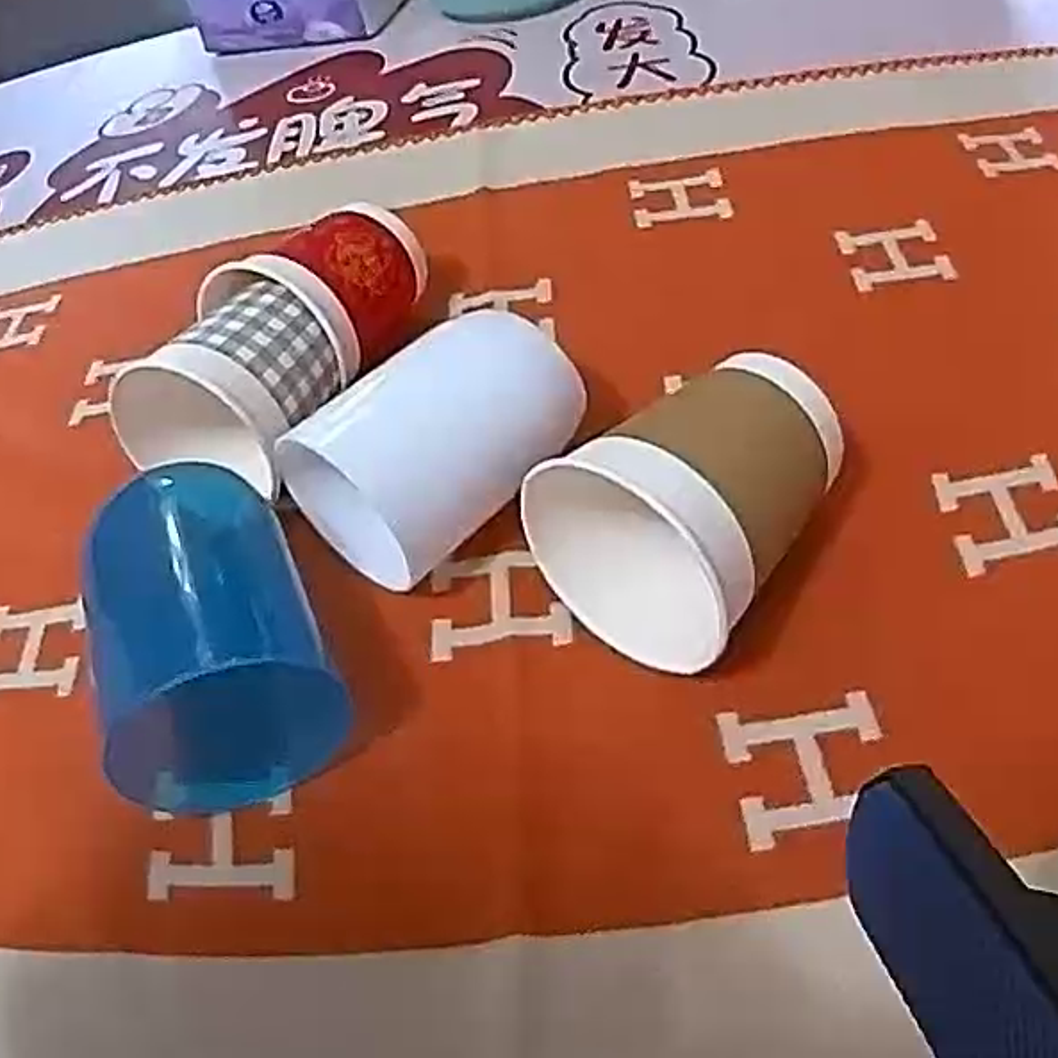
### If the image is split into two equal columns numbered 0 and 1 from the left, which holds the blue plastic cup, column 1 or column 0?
column 0

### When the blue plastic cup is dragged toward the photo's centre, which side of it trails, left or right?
left

